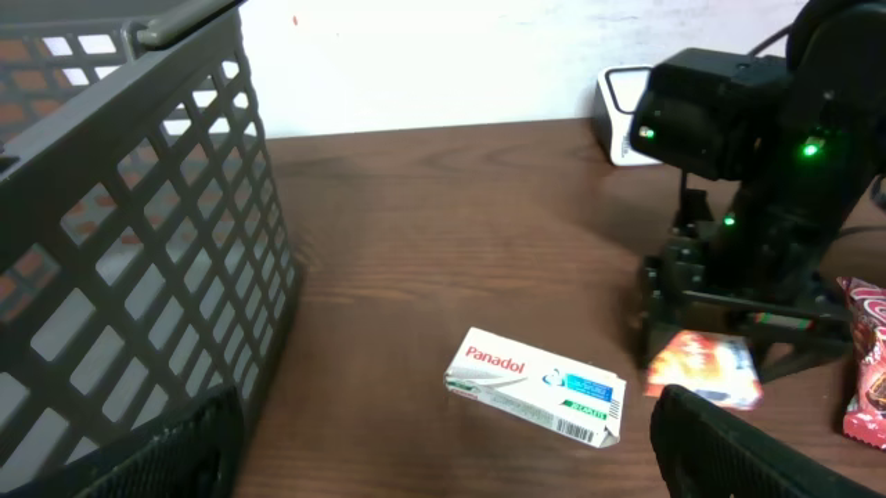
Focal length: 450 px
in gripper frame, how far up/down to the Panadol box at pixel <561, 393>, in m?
0.167 m down.
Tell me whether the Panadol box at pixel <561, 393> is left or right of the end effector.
Right.
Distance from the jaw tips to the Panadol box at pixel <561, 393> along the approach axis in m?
0.178 m.
